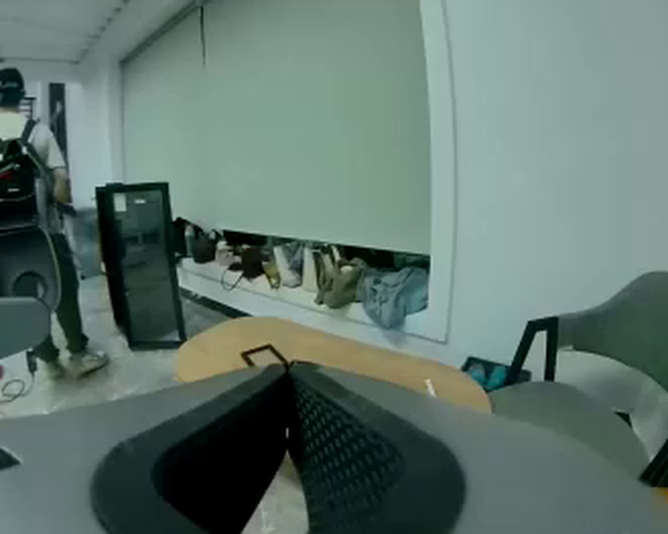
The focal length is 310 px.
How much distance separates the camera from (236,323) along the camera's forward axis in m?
1.235

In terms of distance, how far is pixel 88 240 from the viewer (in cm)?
288.0

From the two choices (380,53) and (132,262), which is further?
(132,262)

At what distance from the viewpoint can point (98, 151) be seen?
10.046 feet

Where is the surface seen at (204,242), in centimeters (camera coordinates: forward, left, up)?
(231.2, 102.8, 17.3)

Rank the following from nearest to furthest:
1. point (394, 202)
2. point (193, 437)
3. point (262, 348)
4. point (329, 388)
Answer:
point (193, 437)
point (329, 388)
point (262, 348)
point (394, 202)

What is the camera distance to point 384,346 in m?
1.579

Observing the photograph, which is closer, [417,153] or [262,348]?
[262,348]

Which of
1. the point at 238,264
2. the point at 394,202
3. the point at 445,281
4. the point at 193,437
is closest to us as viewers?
the point at 193,437

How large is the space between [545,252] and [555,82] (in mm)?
633

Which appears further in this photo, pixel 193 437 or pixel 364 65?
pixel 364 65

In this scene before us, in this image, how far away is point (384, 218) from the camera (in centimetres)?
161.7

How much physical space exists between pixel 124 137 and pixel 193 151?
159.3cm

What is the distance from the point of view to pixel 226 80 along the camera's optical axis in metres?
1.934

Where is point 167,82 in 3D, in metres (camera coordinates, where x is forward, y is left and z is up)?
(2.333, 1.581, 1.734)

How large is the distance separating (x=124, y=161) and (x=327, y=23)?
9.966 feet

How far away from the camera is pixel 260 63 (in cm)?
174.5

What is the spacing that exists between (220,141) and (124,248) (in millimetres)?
1092

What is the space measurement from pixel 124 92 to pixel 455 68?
373.3 cm

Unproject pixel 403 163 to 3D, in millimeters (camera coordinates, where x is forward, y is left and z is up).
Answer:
(1482, -355, 509)

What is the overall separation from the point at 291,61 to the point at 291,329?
156.9 centimetres

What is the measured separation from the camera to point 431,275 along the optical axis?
136.2 centimetres

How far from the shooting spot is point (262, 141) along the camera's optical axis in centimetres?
190.0
